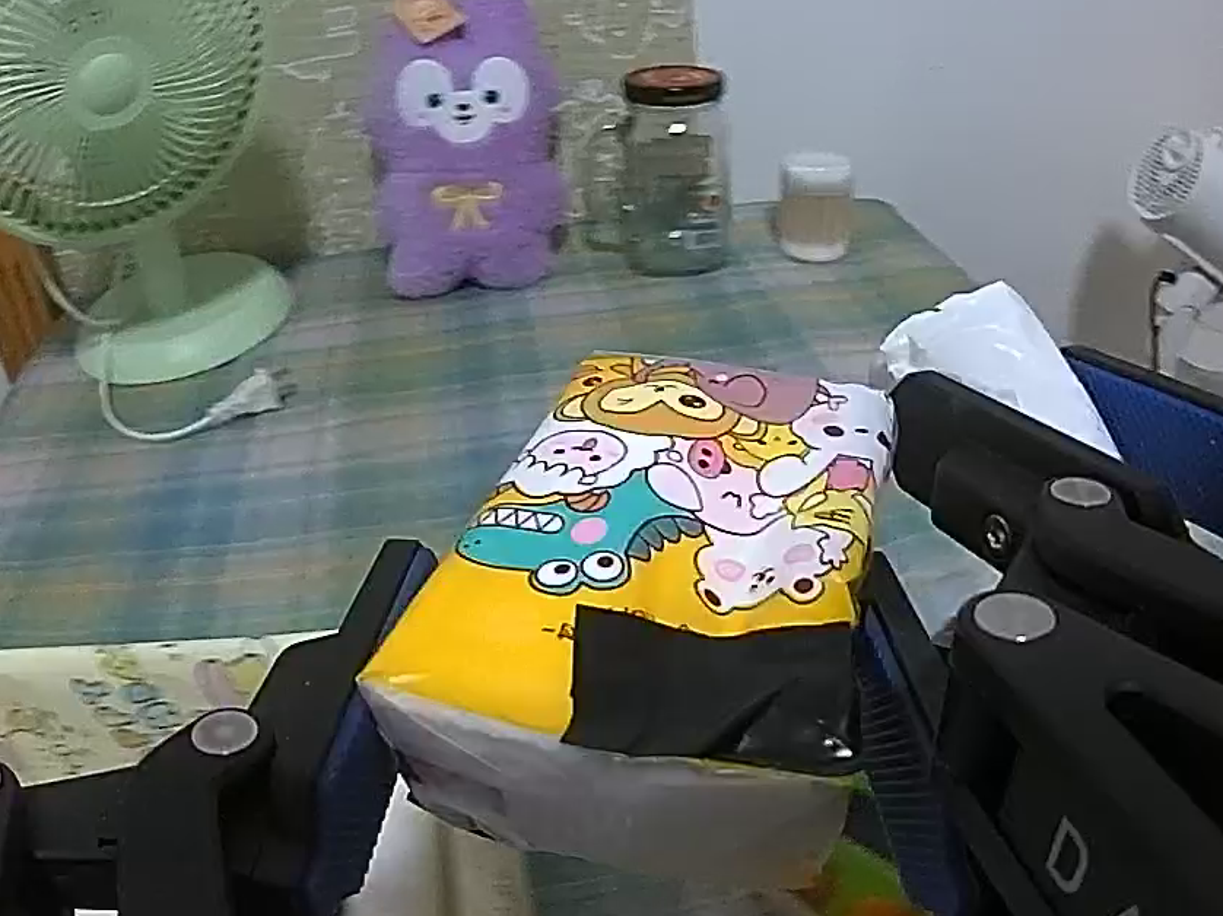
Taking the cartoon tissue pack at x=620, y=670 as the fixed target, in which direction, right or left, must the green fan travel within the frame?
right
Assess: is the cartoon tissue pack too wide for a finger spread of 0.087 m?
no
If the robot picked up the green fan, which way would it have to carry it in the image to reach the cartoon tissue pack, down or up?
down
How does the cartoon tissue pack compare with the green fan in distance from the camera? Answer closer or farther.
closer
